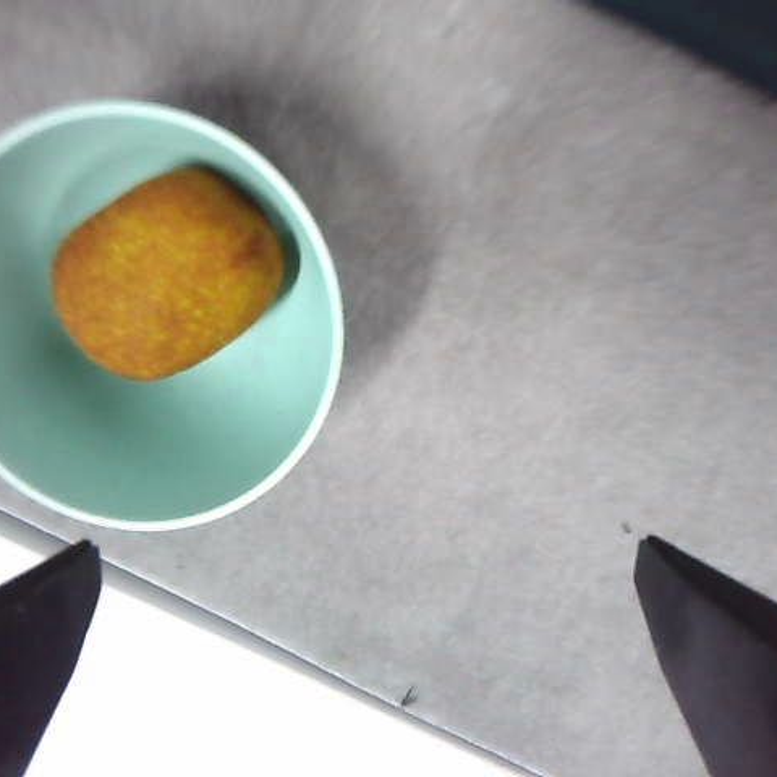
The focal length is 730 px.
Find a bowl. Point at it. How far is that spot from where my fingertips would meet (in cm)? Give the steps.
Where the fingertips would meet: pixel (373, 561), depth ≈ 12.3 cm
Bowl: pixel (115, 452), depth ≈ 24.1 cm
Ahead = object depth − fingertip depth = 24.1 − 12.3 = 11.8 cm
Right of the fingertips ≈ -8.4 cm
Down from the fingertips ≈ -0.8 cm
Total distance = √(ahead² + right² + down²) = √(11.8² + (-8.4)² + (-0.8)²) = 14.5 cm
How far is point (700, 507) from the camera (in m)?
0.262
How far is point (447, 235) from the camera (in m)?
0.248
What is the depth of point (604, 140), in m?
0.238
